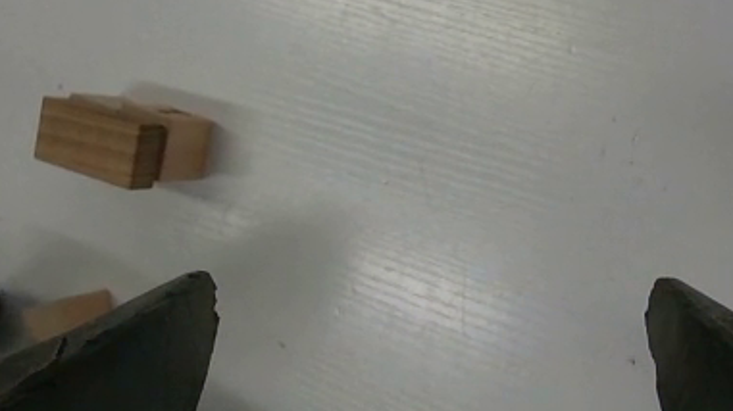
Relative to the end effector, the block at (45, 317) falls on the left.
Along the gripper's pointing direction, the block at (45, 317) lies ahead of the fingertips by 110 mm.
